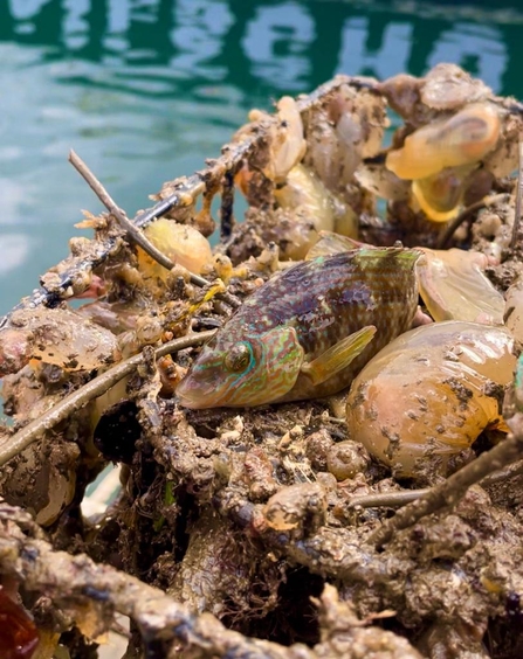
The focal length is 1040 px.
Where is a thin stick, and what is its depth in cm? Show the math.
Position in the image: (133, 228)
Edges: (69, 161), (236, 307)
Apparent span = √((236 - 69)² + (307 - 161)²) = 222 px
True span ≈ 7.5 cm
Depth = focal length × true span / apparent span = 1040 × 7.5 / 222 = 35.1 cm
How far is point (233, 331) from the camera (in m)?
0.30
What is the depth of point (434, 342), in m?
0.29
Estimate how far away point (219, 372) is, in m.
0.29
